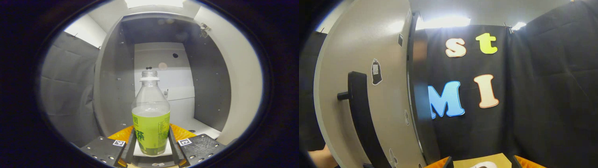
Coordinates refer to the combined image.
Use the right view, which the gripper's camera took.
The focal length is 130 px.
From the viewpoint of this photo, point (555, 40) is 24.2 inches away.
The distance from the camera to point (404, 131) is 12.3 inches.
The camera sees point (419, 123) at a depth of 16.6 inches.
